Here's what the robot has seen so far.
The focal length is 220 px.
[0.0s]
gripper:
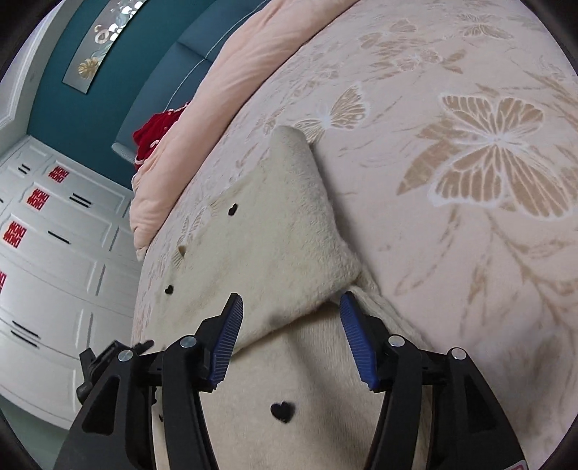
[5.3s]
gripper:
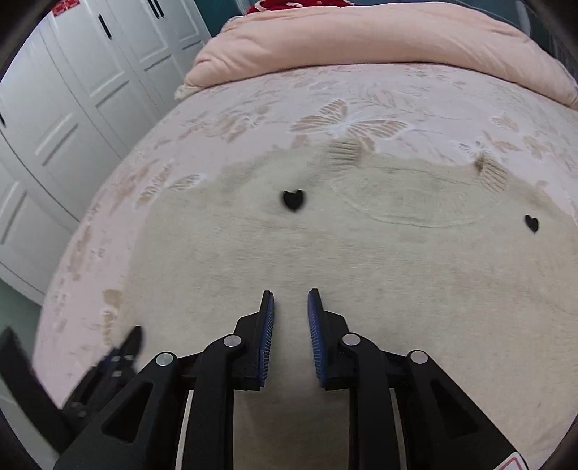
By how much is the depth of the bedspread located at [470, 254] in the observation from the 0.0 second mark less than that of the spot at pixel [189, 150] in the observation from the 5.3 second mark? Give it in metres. 0.214 m
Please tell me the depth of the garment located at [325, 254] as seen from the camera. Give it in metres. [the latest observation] ~0.154 m
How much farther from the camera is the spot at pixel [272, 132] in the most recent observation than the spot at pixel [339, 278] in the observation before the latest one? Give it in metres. 0.143 m
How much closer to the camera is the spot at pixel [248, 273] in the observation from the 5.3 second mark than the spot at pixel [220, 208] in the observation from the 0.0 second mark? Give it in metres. 0.177 m
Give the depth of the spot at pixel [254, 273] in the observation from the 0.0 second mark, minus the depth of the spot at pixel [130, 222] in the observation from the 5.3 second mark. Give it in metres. -0.055 m
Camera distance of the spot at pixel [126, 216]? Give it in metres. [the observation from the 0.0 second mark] ~1.591 m
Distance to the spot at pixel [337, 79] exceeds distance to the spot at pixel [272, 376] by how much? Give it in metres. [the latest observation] ~0.225 m
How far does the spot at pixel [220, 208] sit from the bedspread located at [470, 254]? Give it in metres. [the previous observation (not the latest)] ~0.328 m
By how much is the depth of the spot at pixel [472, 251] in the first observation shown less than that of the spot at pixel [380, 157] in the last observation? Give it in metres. 0.099 m
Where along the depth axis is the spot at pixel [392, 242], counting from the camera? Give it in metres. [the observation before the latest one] ~0.135 m
